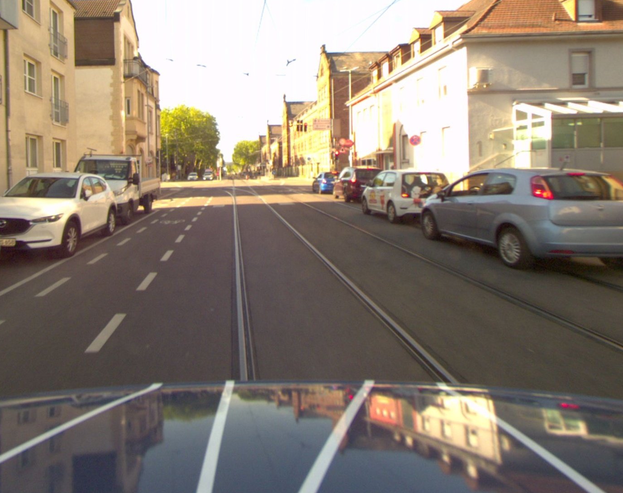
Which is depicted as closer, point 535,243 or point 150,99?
point 535,243

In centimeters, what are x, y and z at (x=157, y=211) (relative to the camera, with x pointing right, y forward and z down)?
(-679, 1710, -146)

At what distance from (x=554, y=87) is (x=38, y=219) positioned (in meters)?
23.0

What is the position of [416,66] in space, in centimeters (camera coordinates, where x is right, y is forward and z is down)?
(602, 2467, -1067)

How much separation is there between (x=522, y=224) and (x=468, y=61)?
16.9m

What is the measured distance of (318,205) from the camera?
57.5 feet

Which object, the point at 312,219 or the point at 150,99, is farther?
the point at 150,99

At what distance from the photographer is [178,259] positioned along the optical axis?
25.5 ft

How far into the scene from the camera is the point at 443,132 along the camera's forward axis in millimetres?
23519

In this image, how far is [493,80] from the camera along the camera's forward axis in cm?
2019

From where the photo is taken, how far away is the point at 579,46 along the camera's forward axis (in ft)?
69.4

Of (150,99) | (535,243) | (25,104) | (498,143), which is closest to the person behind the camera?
(535,243)

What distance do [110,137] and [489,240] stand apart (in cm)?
2241

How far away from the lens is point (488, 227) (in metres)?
7.12

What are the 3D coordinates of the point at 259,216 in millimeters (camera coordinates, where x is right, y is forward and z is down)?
(-1887, 14352, -1051)

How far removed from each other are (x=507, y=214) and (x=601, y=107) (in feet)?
65.5

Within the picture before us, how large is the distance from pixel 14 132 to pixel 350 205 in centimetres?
1277

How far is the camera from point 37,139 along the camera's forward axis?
1303 centimetres

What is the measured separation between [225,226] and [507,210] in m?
7.70

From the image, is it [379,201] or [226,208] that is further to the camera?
[226,208]

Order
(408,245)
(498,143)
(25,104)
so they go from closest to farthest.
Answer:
1. (408,245)
2. (25,104)
3. (498,143)

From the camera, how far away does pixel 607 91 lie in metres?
21.9

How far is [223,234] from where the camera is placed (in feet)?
34.7
